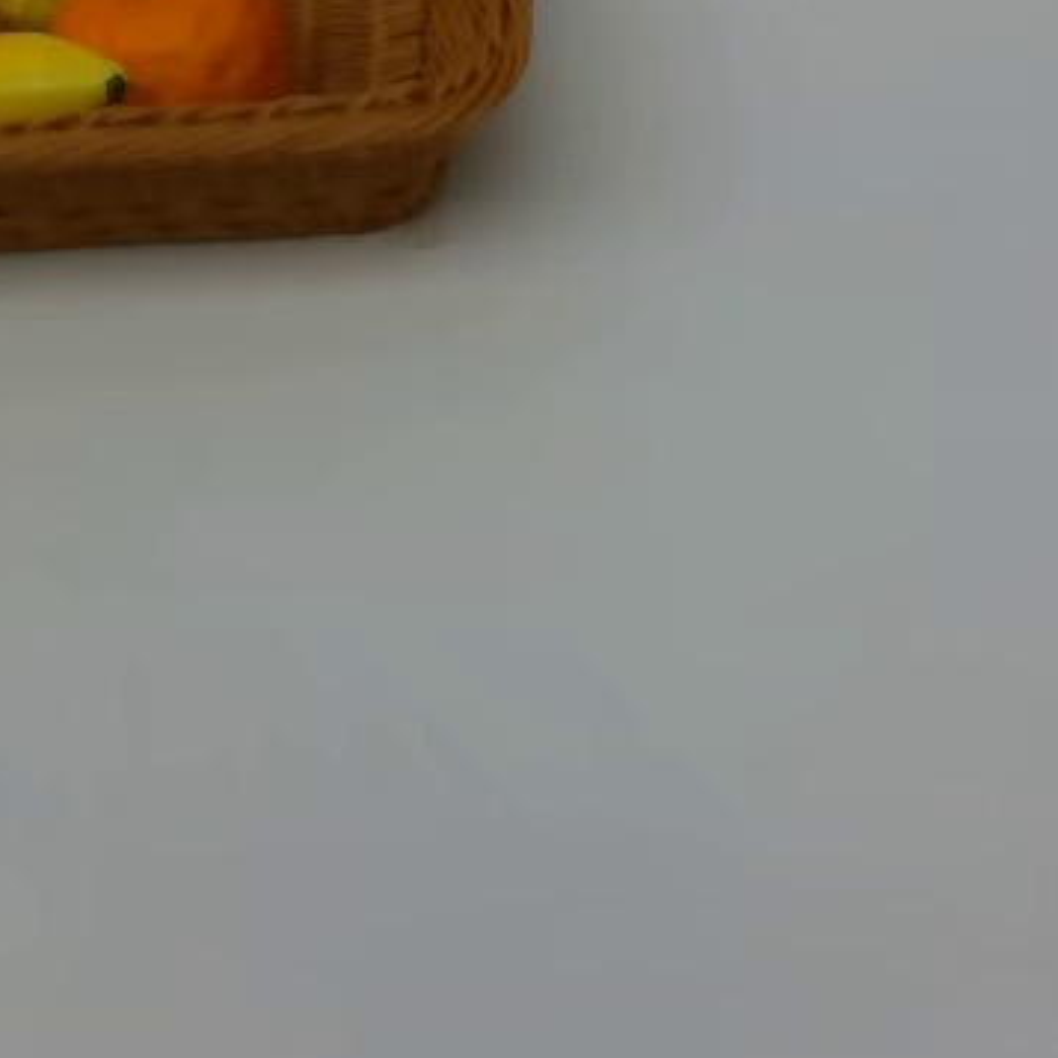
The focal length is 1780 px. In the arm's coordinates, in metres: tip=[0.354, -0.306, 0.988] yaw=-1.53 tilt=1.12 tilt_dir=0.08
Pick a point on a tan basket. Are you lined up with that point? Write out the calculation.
Tan basket: pixel (158, 188)
Spot straight below the gripper: below the picture
Gap right in the picture ≈ -0.081 m
Gap up in the picture ≈ 0.345 m
Picture right, in the arm's axes = (cos(yaw), sin(yaw)) = (cos(-1.53), sin(-1.53)) = (0.041, -0.999)
Picture up, in the arm's axes = (-sin(yaw), cos(yaw)) = (0.999, 0.041)
Move = gap right * picture right + gap up * picture up = -0.081 * (0.041, -0.999) + 0.345 * (0.999, 0.041) = (0.341, 0.095) m
Target = tip + move = (0.354, -0.306) + (0.341, 0.095) = (0.695, -0.211) m
Distance to move = sqrt(0.341^2 + 0.095^2) = 0.354 m
Lined up (within 0.02 m)? 0.354 >= 0.02, so no
